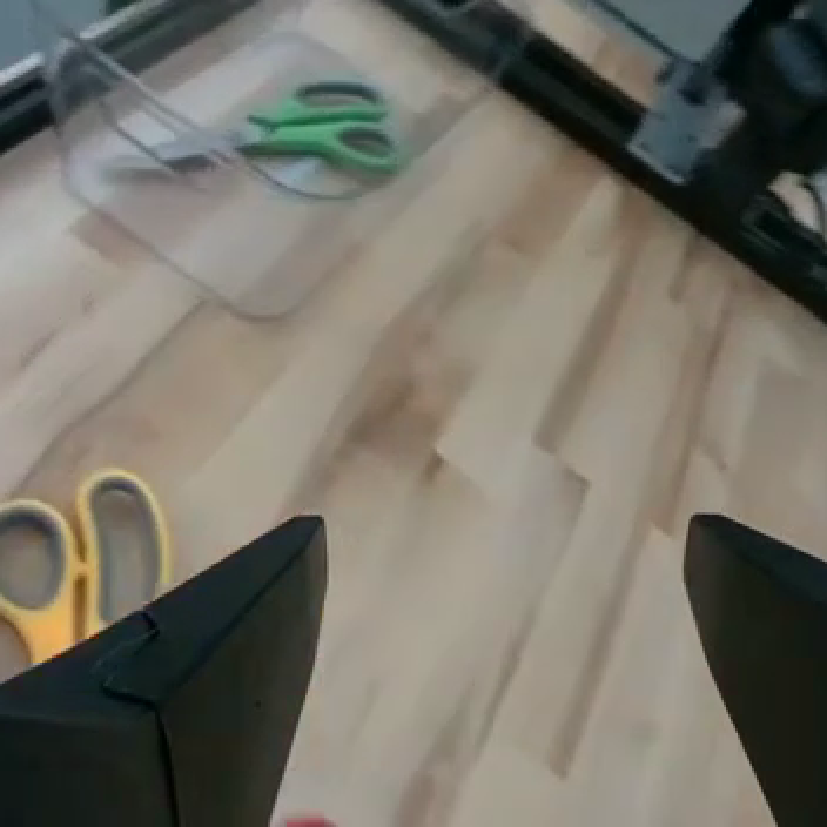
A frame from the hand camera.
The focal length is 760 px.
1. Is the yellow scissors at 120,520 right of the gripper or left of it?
Left
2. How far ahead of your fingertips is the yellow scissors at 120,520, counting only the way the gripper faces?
7.6 in
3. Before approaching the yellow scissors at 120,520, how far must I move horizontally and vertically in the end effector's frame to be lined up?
Left 5.9 in and down 3.9 in
